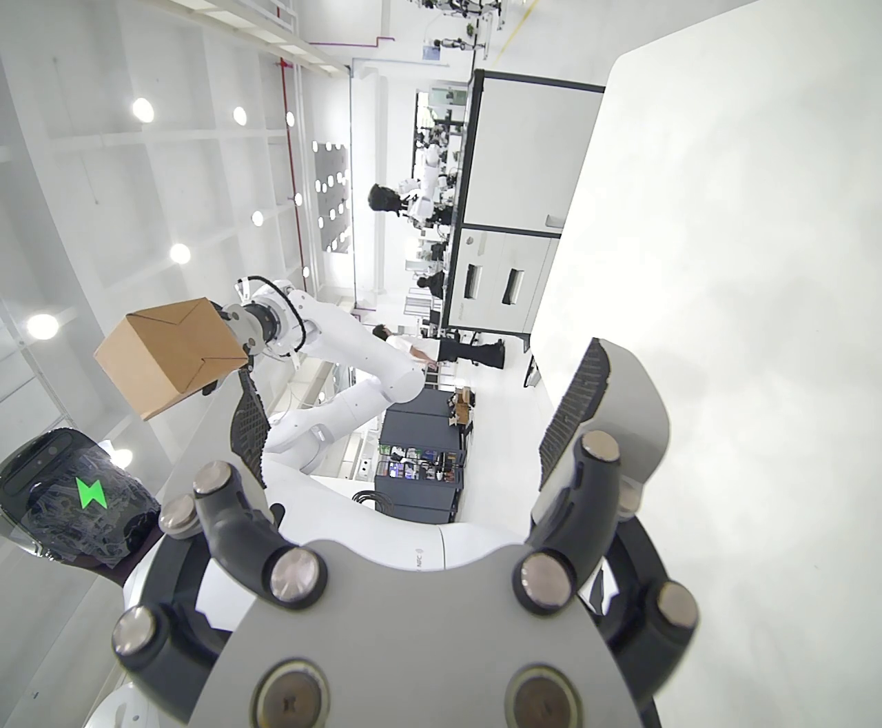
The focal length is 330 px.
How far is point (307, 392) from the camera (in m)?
6.056
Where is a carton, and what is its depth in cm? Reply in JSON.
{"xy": [168, 357], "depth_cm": 28.5}
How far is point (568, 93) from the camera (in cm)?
75.2
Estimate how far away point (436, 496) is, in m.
4.868
